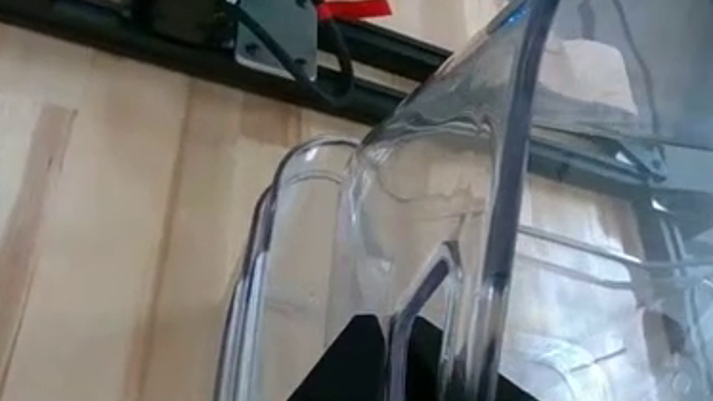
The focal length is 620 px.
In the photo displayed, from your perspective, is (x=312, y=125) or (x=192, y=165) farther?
(x=312, y=125)

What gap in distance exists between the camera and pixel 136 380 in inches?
9.98

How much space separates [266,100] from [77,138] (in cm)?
10.5

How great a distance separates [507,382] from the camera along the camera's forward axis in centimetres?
7.8

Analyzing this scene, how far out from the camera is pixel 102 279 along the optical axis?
0.876 feet

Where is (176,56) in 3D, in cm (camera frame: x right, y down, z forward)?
(-9.3, -7.4, 32.5)

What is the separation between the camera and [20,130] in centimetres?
28.2

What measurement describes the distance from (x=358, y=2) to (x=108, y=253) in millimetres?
184

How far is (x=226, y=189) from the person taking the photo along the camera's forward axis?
31.5 centimetres

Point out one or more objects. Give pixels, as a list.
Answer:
- clear basket (635, 115)

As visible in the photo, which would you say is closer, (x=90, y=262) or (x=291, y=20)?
(x=90, y=262)

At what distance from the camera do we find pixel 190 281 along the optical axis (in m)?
0.28

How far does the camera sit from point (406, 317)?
0.331ft

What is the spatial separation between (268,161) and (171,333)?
109 mm

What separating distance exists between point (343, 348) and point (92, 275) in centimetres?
21.0

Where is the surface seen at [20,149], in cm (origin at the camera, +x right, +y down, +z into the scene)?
(-15.1, -2.3, 27.8)

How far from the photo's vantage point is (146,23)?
0.32 meters

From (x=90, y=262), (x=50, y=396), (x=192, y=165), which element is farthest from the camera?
(x=192, y=165)
